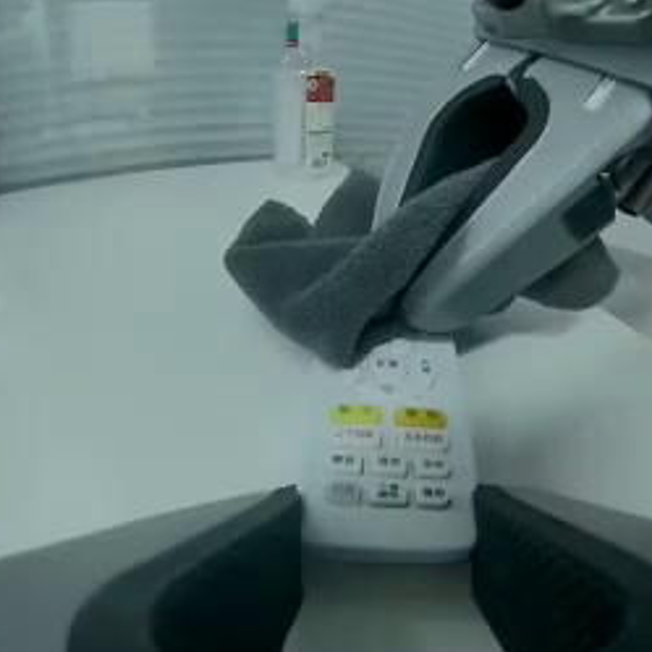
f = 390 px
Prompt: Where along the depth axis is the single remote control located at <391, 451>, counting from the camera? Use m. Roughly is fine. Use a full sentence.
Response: The camera is separated from the single remote control located at <391, 451> by 0.10m.

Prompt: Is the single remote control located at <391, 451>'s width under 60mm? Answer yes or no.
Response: Yes

